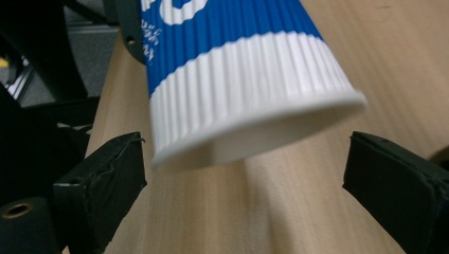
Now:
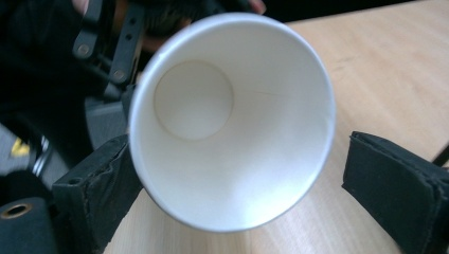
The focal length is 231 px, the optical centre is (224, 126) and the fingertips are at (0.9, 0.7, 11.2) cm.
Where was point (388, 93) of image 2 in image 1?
[439, 46]
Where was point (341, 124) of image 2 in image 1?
[378, 74]
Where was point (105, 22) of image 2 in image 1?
out of view
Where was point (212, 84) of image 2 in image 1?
out of view
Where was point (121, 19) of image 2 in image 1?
out of view
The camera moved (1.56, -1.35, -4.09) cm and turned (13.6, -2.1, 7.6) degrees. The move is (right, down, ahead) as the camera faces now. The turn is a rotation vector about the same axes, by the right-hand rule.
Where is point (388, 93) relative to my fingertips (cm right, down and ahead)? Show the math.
In image 1: (439, 46)
Lens distortion: small
With the camera's turn undone = (439, 46) rotated by (-13.6, 2.1, -7.6) degrees = (432, 75)
Disparity in x = 432 - 388 = 44 px
Pixels from centre = 432 - 224 = 208 px
Depth = (focal length * move right - pixels from centre * move ahead) / disparity = (231 * 1.56 - 208 * (-4.09)) / 44 = (360.36 - (-850.72)) / 44 = 1211.08 / 44 = 27.5 cm
Right of the camera ~ 19.7 cm
Down from the camera ~ -4.0 cm
Offset = (right, down, depth) - fingertips = (19.7, -4.0, 27.5) - (0.9, 0.7, 11.2) = (18.8, -4.7, 16.3) cm
Between the fingers? no
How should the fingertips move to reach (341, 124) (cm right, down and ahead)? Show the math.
In image 1: (378, 74)
Lens distortion: small
With the camera's turn undone = (378, 74) rotated by (-13.6, 2.1, -7.6) degrees = (380, 109)
Disparity in x = 380 - 341 = 39 px
Pixels from centre = 380 - 224 = 156 px
Depth = (focal length * move right - pixels from centre * move ahead) / disparity = (231 * 1.56 - 156 * (-4.09)) / 39 = (360.36 - (-638.04)) / 39 = 998.4 / 39 = 25.6 cm
Right of the camera ~ 13.1 cm
Down from the camera ~ -0.3 cm
Offset = (right, down, depth) - fingertips = (13.1, -0.3, 25.6) - (0.9, 0.7, 11.2) = (12.2, -1.0, 14.4) cm
Between the fingers? no
